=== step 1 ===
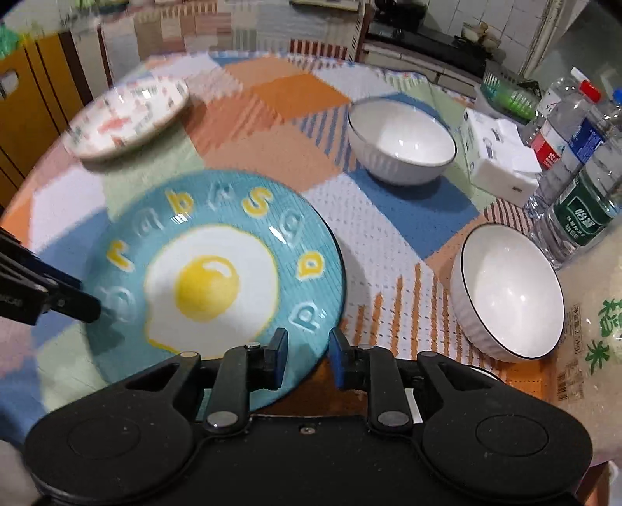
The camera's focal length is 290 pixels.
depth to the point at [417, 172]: 25 centimetres
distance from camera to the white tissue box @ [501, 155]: 28 centimetres
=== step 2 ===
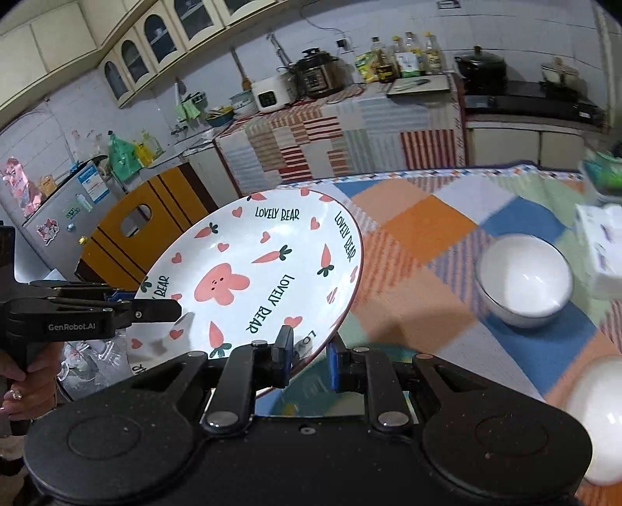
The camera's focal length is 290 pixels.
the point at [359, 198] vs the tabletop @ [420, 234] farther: The point at [359, 198]
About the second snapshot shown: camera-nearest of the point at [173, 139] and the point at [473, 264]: The point at [473, 264]
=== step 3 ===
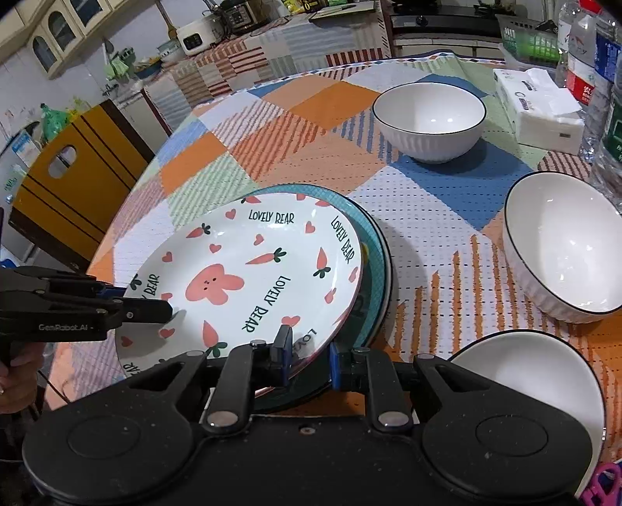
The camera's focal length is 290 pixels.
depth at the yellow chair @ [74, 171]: 51 centimetres
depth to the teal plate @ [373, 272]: 18 centimetres
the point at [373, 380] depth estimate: 8 centimetres
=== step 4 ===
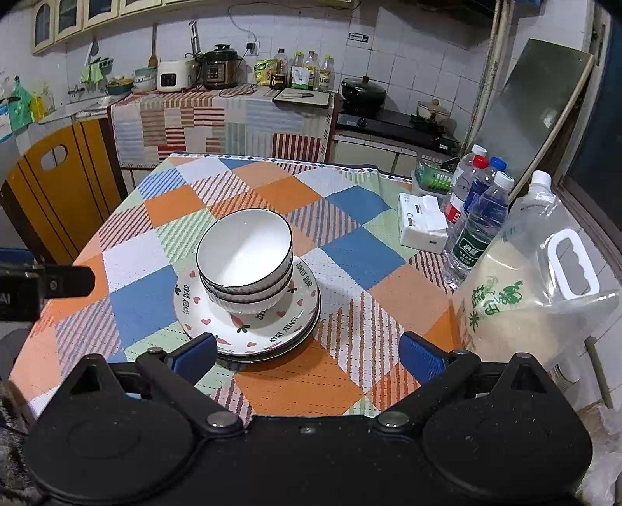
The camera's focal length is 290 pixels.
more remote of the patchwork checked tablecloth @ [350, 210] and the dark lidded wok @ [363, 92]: The dark lidded wok
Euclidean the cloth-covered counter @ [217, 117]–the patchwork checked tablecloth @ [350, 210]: 112 centimetres
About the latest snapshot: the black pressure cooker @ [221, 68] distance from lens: 130 centimetres
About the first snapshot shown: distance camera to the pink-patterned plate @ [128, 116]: 33 centimetres
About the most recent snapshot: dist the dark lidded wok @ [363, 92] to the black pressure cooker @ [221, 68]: 81 centimetres
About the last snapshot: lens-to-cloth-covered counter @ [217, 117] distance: 132 centimetres
